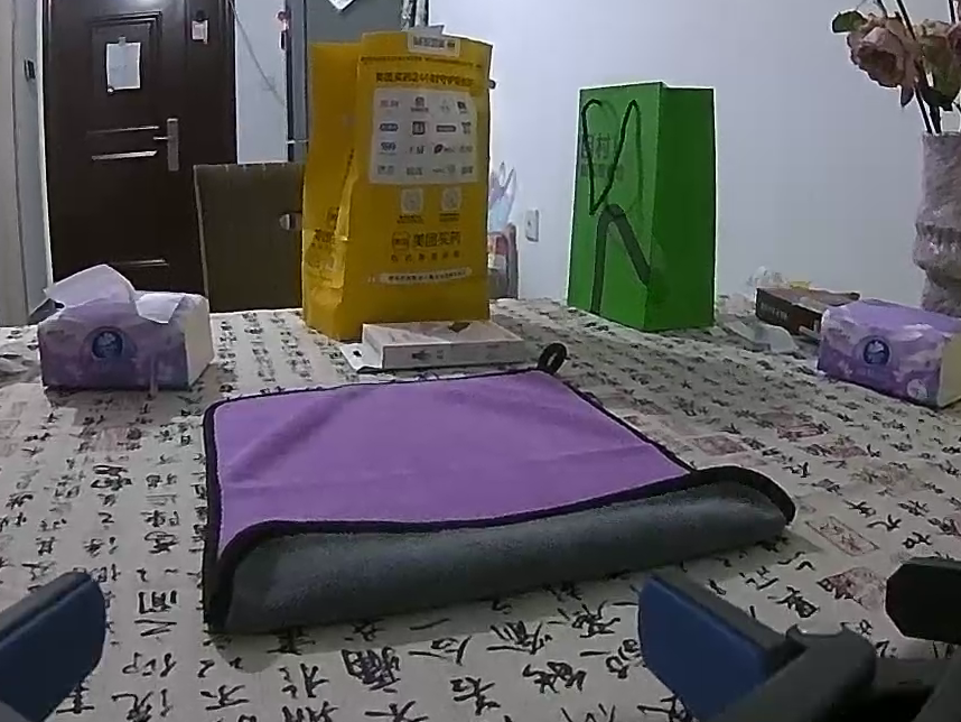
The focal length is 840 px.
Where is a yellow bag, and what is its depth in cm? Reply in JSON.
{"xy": [400, 104], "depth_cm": 76.7}
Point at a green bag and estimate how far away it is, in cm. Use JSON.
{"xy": [643, 201], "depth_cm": 84.8}
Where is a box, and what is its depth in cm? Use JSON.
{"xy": [904, 352], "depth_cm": 60.1}
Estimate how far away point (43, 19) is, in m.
4.42
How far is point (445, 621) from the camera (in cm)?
34.1
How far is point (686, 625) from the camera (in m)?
0.12
